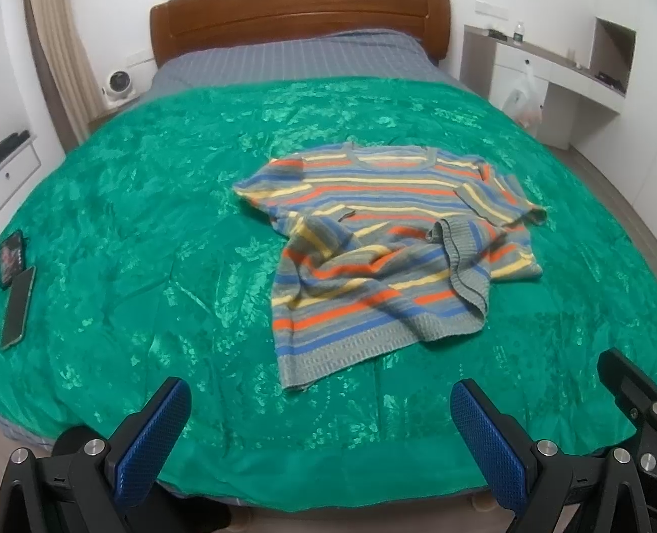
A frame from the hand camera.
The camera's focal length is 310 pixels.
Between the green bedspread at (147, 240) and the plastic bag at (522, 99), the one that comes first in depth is the green bedspread.
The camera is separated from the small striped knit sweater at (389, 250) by 33.9 cm.
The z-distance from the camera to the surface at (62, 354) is 25.8 cm.
